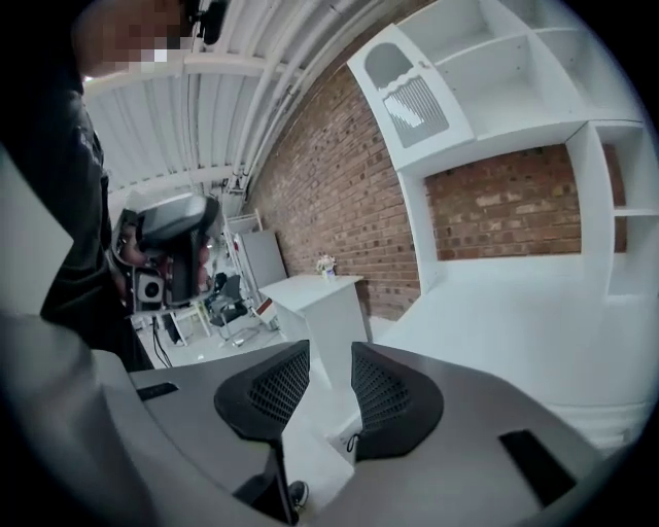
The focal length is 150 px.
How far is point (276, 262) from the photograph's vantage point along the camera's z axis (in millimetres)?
2183

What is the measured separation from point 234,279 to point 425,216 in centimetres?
234.0

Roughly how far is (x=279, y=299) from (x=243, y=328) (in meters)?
1.690

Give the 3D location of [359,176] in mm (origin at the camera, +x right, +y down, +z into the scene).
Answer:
(209, -613, 979)

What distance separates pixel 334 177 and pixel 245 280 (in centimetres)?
184.3

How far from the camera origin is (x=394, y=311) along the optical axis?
109.7 cm

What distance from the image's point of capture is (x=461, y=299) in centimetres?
46.5

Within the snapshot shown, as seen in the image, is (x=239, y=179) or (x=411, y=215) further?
(x=239, y=179)

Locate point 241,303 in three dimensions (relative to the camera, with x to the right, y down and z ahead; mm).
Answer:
(-1247, 541, 1998)

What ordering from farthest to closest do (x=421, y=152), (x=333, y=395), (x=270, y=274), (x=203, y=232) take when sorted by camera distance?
(x=270, y=274), (x=333, y=395), (x=421, y=152), (x=203, y=232)

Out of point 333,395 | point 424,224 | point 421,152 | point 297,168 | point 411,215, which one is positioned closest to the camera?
point 421,152

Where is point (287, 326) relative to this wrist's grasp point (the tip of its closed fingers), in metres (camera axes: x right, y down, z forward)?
(-0.381, 0.523, 1.257)

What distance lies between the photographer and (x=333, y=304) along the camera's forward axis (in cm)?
103.9

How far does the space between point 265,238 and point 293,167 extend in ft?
3.447

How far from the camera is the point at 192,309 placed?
217.6 cm

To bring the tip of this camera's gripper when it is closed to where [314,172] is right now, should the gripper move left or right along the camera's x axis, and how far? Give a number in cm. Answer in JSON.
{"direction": "left", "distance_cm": 13.2}

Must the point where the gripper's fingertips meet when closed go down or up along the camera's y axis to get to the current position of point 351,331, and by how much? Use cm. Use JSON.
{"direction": "down", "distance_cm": 46.8}

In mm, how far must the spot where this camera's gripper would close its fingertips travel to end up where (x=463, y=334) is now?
436

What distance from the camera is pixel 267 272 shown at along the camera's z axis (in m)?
2.076

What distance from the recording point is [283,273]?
7.348ft

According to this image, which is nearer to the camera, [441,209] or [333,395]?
[441,209]

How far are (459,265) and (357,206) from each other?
0.757 metres

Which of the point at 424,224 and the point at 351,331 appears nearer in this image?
the point at 424,224

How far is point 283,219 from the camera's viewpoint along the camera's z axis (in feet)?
6.656

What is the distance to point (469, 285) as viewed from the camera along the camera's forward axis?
527 millimetres

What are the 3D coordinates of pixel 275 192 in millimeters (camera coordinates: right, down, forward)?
(-765, -1020, 2017)

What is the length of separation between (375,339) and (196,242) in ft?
4.863
